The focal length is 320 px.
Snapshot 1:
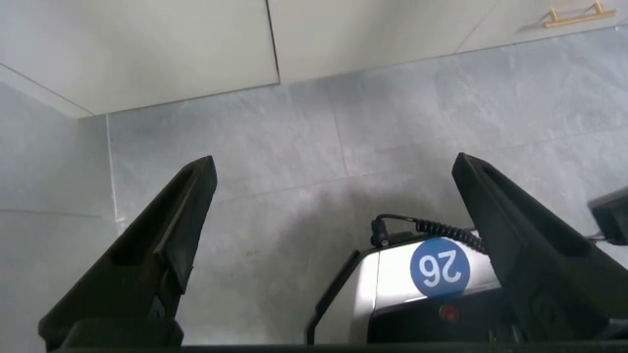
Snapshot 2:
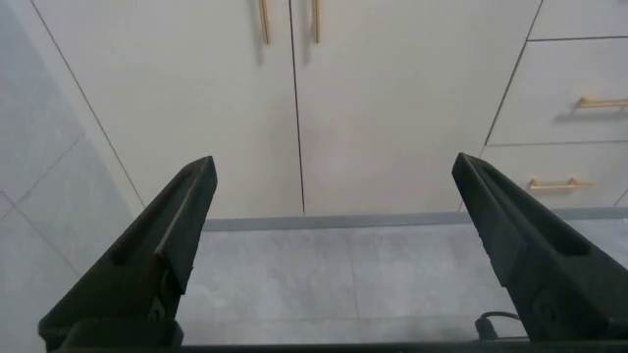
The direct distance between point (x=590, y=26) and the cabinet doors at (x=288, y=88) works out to 0.46 metres.
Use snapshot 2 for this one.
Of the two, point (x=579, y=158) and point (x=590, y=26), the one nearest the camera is point (x=590, y=26).
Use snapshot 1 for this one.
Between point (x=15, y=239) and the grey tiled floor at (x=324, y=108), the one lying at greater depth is the grey tiled floor at (x=324, y=108).
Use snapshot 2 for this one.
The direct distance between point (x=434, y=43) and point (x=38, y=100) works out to 0.63 metres.
